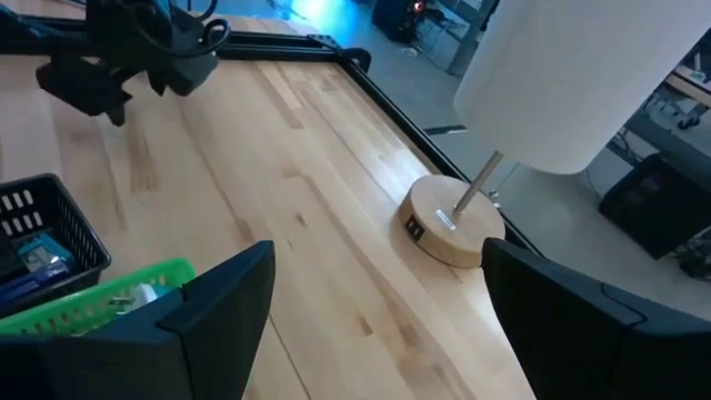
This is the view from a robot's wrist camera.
Operator: Distance of point (647,213) from the lens? Report lengths in inches.
Robot: 91.5 inches.
Operator: Distance between point (132,253) and point (339,337) please
Report lengths in inches.
Robot: 8.2 inches.
Operator: Okay, point (678,175) versus point (223,335): which one's closer to the camera?
Robot: Point (223,335).
Operator: Give the 3D distance separating point (678,175) and point (647,213). Report lengths in inches.
Robot: 11.5 inches.
Operator: How far is point (339,337) from where the picture was taken? Report lengths in inches.
Robot: 13.5 inches.
Operator: What's the depth to point (428,83)? Report lengths in inches.
Robot: 121.6 inches.
